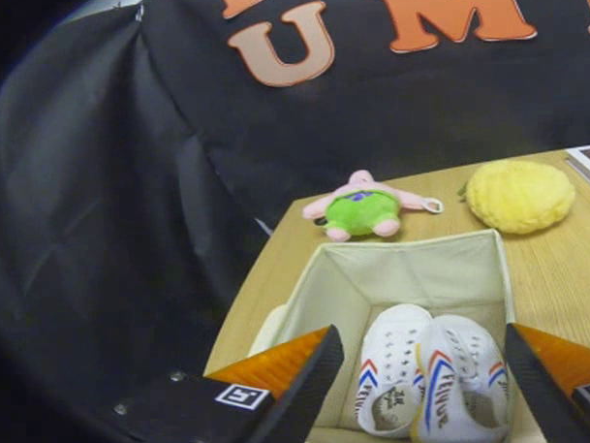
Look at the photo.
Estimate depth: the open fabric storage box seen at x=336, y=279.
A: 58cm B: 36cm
B: 36cm
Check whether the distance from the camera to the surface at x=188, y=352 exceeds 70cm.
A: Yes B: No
A: Yes
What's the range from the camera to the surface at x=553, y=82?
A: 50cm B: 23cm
A: 50cm
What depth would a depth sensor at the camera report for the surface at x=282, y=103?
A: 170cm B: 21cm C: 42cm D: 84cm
D: 84cm
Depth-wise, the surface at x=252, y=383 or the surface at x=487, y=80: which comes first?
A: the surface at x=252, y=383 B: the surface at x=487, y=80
A: the surface at x=252, y=383
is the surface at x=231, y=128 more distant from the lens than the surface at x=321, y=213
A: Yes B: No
A: Yes
